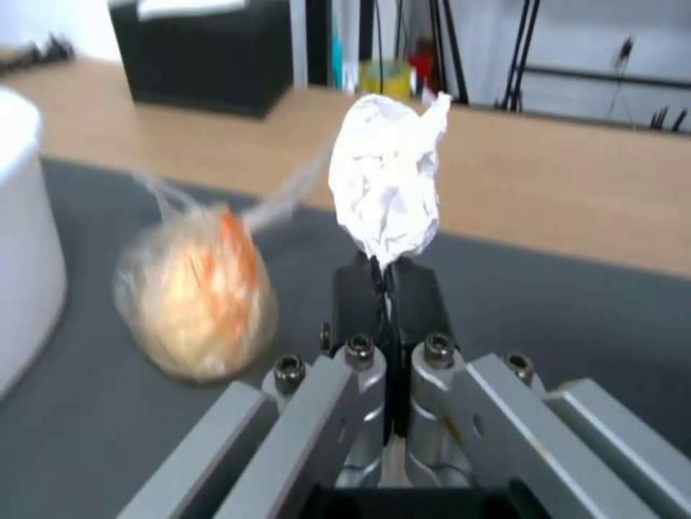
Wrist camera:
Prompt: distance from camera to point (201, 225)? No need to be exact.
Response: ~20 cm

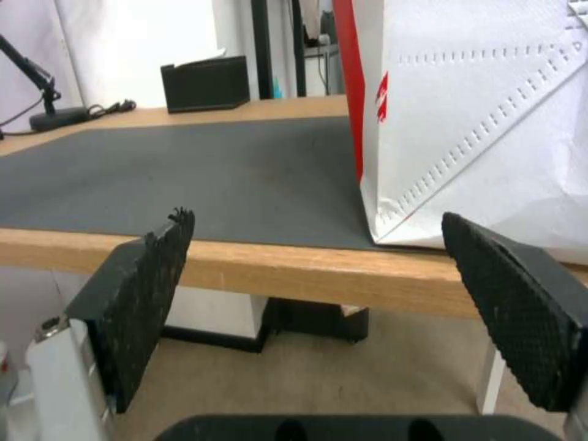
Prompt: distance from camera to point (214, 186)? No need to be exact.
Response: ~37 cm

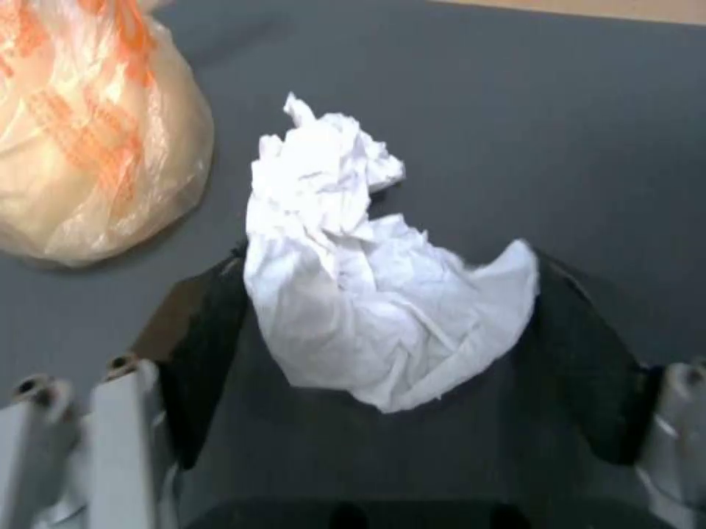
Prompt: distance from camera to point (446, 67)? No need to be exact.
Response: ~17 cm

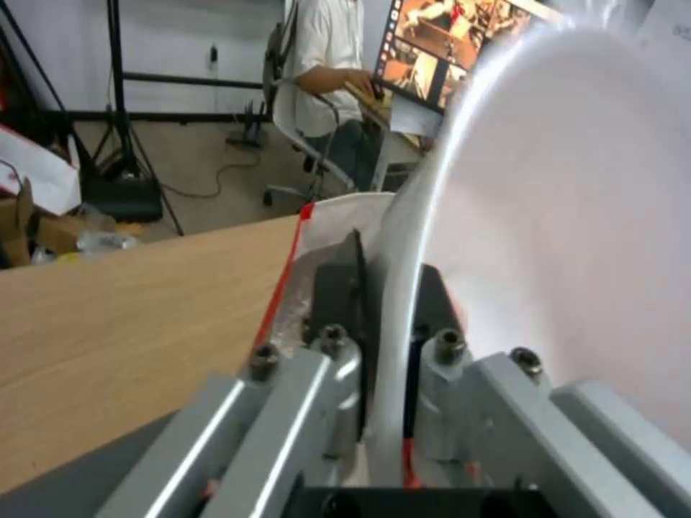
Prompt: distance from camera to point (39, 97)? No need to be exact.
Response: ~214 cm

